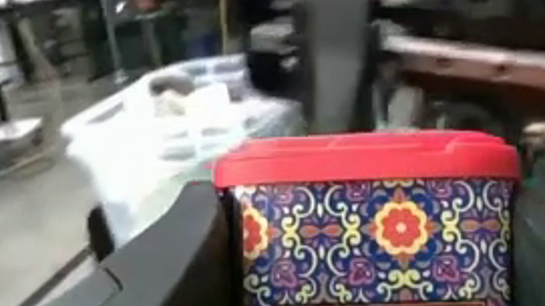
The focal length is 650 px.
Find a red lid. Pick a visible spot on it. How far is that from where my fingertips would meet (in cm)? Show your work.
Where the fingertips would meet: at (358, 216), depth ≈ 11.0 cm
Red lid: at (375, 156), depth ≈ 8.9 cm
Ahead = object depth − fingertip depth = 8.9 − 11.0 = -2.1 cm
Right of the fingertips ≈ 0.0 cm
Down from the fingertips ≈ -1.2 cm
Straight-line distance = √(ahead² + right² + down²) = √((-2.1)² + 0.0² + (-1.2)²) = 2.4 cm
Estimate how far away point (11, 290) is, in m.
2.465
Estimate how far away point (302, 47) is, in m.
0.223
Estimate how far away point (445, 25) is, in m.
0.228
